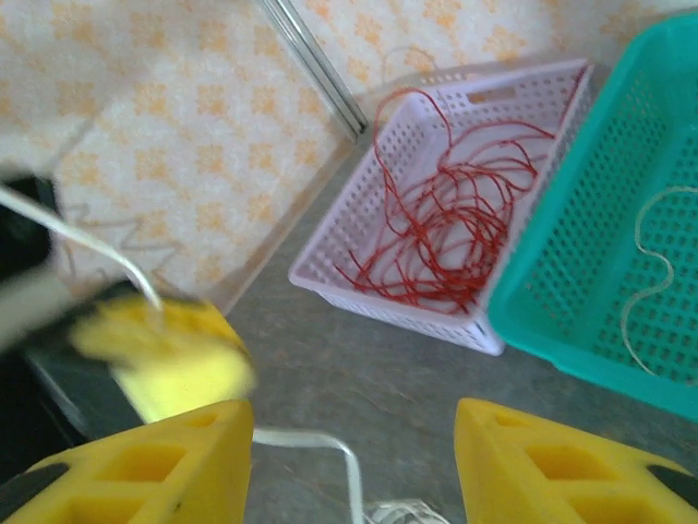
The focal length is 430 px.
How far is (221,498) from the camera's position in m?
0.07

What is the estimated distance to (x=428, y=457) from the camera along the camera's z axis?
0.38 m

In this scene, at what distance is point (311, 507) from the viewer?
1.351 feet

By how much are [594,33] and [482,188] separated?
19.9 centimetres

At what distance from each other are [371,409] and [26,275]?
34.5 centimetres

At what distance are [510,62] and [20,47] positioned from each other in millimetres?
618

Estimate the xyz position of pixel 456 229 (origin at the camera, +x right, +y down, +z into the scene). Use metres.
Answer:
(0.125, -0.035, 0.517)

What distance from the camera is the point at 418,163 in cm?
63.3

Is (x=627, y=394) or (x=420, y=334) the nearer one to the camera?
(x=627, y=394)

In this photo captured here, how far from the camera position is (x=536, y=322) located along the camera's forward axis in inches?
12.95

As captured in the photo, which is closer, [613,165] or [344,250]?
[613,165]

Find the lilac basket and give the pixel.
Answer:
(360,286)

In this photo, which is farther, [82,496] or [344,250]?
[344,250]

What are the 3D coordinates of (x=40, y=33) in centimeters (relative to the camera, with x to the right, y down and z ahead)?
(-39.6, -28.5, 53.6)

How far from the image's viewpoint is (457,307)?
449 mm

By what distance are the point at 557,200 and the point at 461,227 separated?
179mm

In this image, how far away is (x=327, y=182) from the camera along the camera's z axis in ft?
2.51

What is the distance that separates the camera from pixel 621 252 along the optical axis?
386 millimetres
